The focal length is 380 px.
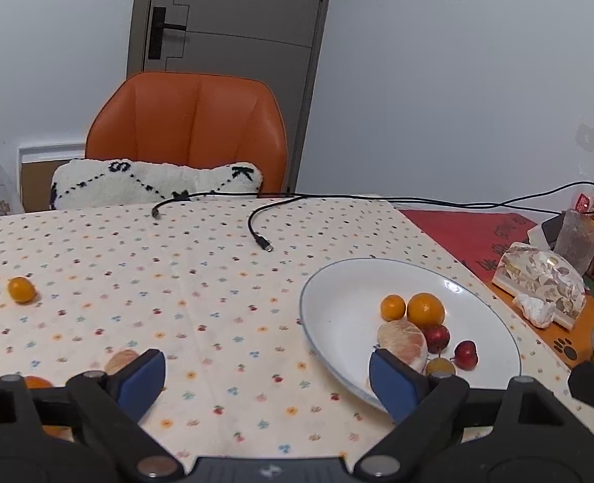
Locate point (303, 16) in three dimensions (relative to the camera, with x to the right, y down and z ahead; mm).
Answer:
(48, -1073, 1592)

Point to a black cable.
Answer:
(262, 242)

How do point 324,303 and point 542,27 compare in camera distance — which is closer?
point 324,303

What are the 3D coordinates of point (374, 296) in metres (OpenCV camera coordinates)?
(0.078, 0.054, 0.374)

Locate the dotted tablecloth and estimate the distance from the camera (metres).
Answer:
[181, 291], 0.348 metres

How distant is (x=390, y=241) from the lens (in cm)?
53.5

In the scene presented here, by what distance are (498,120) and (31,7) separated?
1.743m

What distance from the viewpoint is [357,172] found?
1.536 meters

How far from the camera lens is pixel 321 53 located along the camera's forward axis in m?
1.698

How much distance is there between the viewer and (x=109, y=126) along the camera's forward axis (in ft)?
2.538

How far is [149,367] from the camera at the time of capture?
119 mm

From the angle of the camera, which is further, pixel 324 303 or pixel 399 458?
pixel 324 303

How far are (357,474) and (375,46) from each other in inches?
61.10

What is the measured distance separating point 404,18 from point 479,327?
4.106 ft

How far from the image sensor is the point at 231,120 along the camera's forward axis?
85.8cm

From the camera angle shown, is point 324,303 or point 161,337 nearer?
point 161,337

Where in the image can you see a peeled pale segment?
(121, 360)

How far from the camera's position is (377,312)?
1.186 feet

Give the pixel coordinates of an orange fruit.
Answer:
(35, 382)

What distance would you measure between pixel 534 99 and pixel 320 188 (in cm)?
111.4

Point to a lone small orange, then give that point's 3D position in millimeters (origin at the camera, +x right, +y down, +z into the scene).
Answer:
[20,290], at (-249, 41, 276)

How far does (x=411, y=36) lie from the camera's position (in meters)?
1.164

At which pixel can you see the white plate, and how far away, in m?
(323, 301), 0.336 m
